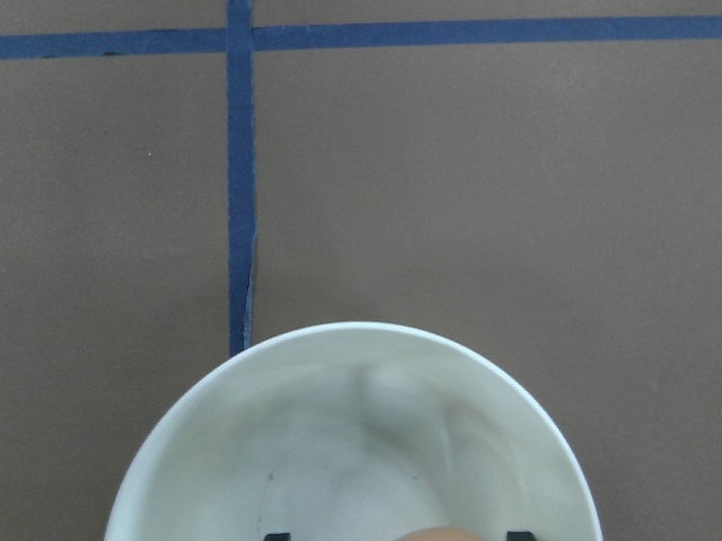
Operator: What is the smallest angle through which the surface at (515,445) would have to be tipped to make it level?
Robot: About 45°.
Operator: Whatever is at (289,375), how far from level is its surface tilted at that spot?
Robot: About 51°.
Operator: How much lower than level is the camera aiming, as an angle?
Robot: About 81°.
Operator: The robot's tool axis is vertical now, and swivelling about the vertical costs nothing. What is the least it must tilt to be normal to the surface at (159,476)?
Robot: About 56°.
